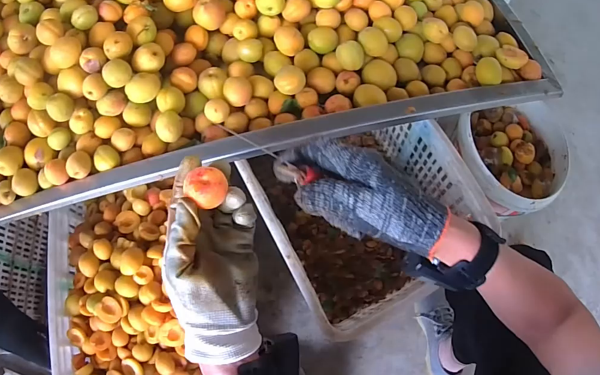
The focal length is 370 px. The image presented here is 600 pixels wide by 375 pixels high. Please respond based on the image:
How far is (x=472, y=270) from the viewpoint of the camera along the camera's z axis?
28.7cm

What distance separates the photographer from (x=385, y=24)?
1.597 ft

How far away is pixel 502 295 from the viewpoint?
28.7 centimetres

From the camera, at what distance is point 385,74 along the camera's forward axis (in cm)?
48.2

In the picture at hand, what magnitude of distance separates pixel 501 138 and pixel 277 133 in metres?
0.507

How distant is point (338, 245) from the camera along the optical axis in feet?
2.579

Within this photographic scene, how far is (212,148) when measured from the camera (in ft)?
1.404

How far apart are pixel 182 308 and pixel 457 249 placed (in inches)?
9.04

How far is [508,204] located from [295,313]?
0.509 m

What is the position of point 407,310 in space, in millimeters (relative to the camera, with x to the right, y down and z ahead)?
(245, 263, 757)

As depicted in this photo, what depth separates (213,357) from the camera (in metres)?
0.275

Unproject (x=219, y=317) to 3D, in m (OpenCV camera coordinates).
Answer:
(-0.064, 0.106, 0.281)

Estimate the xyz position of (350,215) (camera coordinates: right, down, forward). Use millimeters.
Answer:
(38, 20, 271)

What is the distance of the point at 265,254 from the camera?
0.837 metres

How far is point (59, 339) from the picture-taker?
529mm
